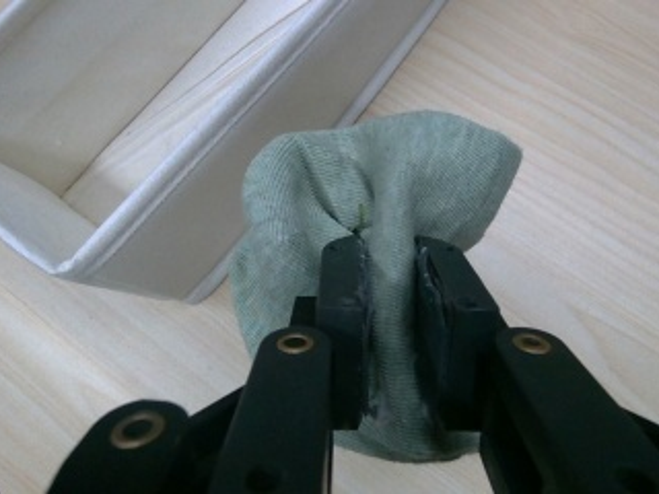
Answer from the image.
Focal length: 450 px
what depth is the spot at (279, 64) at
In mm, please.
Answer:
Around 177 mm.
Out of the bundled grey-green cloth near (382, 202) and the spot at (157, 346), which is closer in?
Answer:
The bundled grey-green cloth near (382, 202).
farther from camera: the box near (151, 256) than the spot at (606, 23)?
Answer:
No.
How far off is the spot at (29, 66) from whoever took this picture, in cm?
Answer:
Around 20.4 cm.
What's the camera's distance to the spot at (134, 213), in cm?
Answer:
Around 16.4 cm.
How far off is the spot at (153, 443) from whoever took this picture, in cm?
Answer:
Around 5.6 cm.
